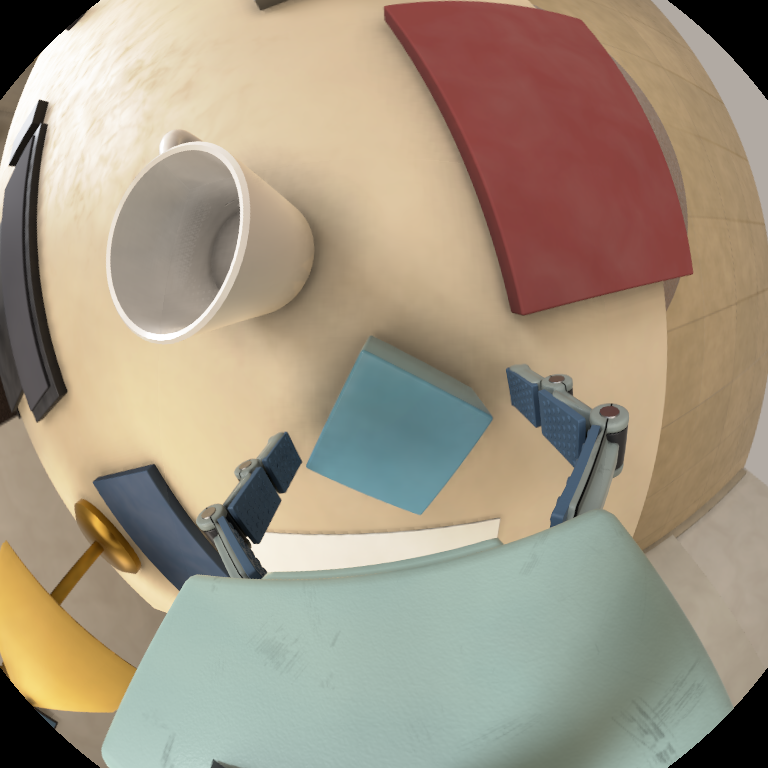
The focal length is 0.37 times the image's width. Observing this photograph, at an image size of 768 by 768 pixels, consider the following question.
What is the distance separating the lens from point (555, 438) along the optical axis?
10.9 cm

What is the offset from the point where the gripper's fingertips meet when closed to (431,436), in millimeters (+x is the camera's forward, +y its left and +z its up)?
(-17, -17, -7)

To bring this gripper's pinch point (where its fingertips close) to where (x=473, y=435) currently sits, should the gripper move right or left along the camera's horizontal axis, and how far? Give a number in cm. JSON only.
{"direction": "right", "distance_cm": 4.1}

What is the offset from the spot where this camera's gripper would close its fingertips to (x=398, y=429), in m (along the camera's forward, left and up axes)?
(-0.018, 0.001, -0.003)

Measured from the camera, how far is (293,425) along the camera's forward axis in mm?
209

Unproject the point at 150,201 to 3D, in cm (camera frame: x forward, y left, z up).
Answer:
(8.7, 11.4, 8.9)

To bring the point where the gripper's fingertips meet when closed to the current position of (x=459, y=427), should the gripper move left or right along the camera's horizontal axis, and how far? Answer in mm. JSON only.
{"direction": "right", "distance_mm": 32}

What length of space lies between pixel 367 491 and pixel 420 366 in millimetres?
82

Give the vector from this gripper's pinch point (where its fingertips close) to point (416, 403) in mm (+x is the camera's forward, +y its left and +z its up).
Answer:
(-23, -8, 11)

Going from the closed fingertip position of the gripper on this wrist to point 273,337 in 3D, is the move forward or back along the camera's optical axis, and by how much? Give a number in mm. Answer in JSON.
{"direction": "forward", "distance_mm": 19}

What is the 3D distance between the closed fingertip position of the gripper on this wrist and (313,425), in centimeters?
7.3

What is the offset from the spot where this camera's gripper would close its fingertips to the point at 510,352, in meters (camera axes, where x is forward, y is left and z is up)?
(0.017, -0.079, 0.043)

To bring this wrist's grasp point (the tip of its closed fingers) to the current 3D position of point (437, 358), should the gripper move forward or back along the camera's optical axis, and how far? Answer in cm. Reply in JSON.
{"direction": "forward", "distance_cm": 2.0}

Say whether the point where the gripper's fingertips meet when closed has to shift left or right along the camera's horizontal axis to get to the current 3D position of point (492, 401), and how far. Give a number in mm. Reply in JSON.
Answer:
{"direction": "right", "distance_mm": 70}

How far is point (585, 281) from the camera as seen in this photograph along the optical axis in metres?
0.15

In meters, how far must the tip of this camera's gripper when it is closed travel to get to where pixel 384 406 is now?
0.03

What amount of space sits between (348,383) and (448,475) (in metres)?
0.08

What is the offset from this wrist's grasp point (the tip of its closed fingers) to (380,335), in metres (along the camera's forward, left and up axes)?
(0.017, 0.011, 0.053)

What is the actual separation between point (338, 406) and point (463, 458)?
7.6 cm

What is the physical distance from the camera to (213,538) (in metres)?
0.10
